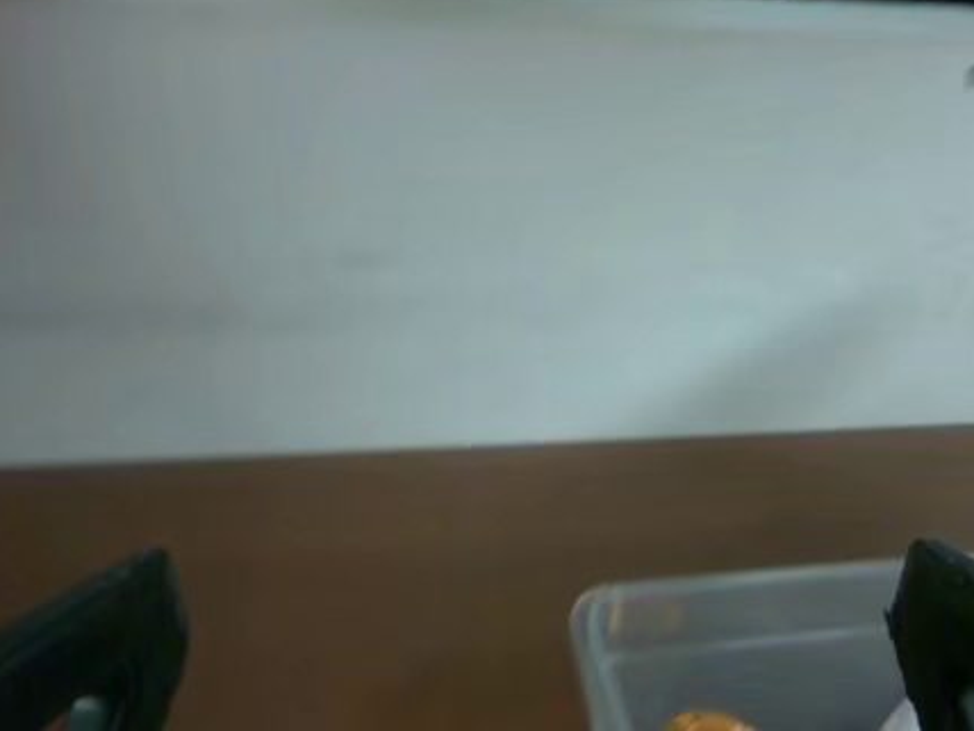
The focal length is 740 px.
left/right shift for the container located at [758, 647] (centimetres) = right: 9.2
tool tip to the container located at [758, 647] along axis (centimetres) = 15.4
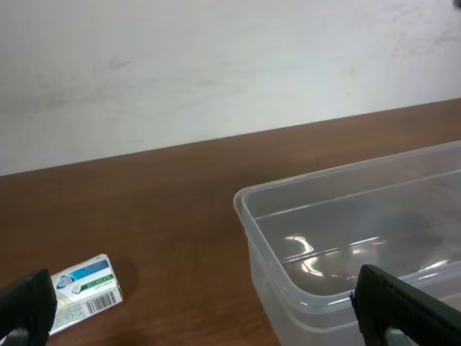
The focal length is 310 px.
left/right shift for the container located at [389, 211] (centimetres) = right: 19.3
tool tip to the container located at [389, 211] along axis (centimetres) = 20.7
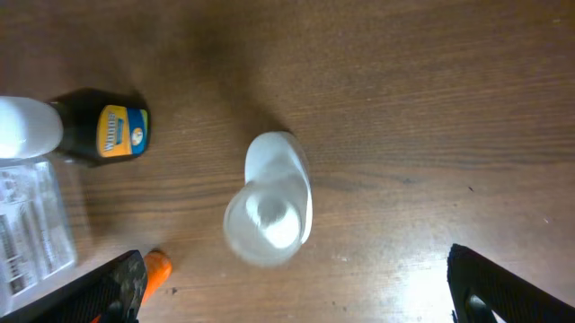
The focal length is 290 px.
left/right shift for the white cap (centimetres) = left: 12.3
tool tip to the white cap along axis (centimetres) = 6.1
